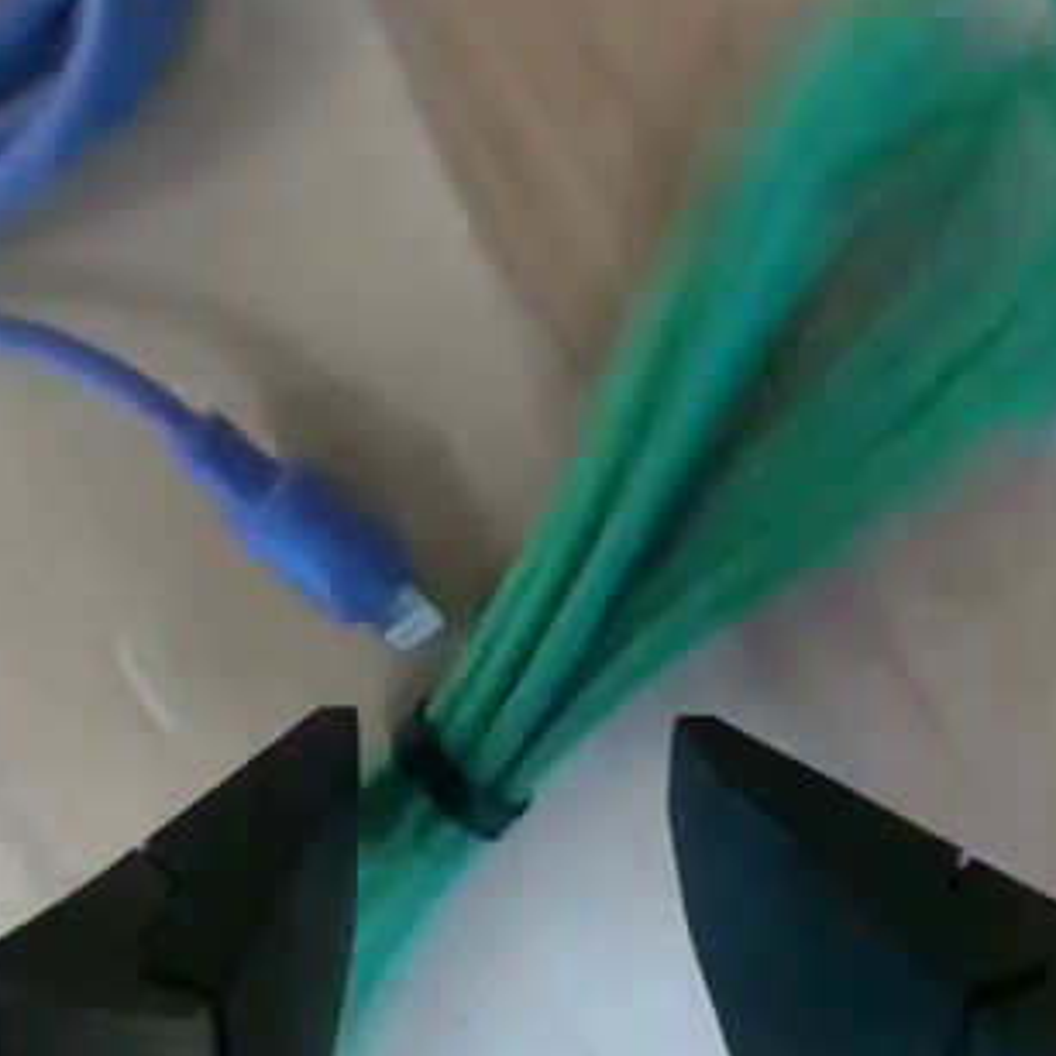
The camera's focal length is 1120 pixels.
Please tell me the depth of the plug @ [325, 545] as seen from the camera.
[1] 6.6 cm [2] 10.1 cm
[2]
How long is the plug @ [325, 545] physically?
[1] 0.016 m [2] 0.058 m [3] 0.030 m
[3]
